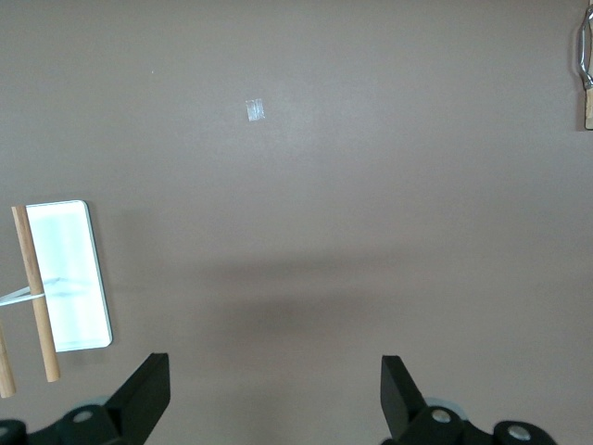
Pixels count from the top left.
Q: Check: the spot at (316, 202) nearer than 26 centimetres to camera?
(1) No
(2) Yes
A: 1
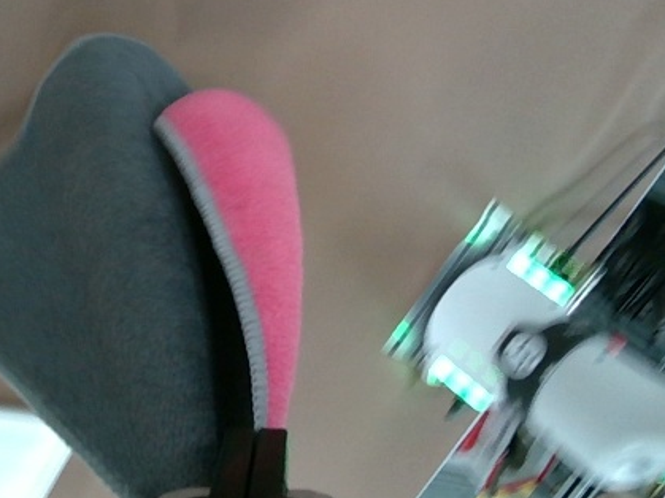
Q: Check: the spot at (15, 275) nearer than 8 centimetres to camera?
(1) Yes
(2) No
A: 2
